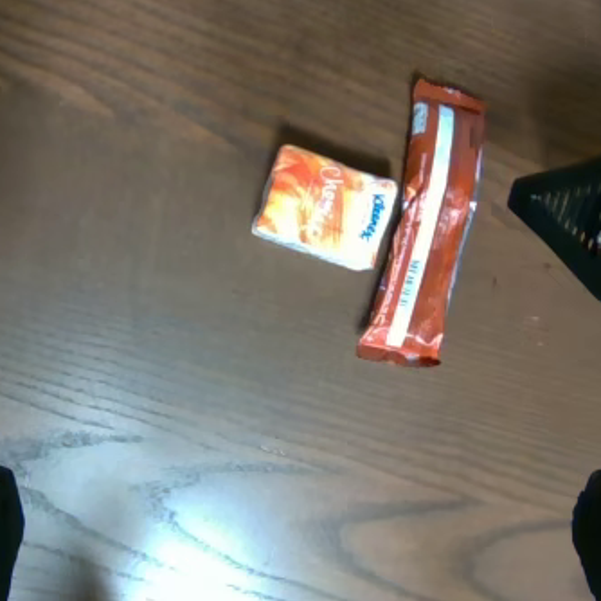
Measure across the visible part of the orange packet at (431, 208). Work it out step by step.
Real size ~ 17.1 cm
Endpoints: (398, 362), (457, 91)
Apparent size = sqrt((457 - 398)**2 + (362 - 91)**2) = 277 px
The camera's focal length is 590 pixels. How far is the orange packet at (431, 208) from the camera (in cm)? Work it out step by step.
Distance = focal length * real size / apparent size = 590 * 17.1 / 277 = 36.4 cm
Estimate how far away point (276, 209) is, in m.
0.329
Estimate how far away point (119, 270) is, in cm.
35.0
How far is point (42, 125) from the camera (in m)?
0.339
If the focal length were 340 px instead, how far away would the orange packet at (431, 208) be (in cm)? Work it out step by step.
Distance = focal length * real size / apparent size = 340 * 17.1 / 277 = 21.0 cm
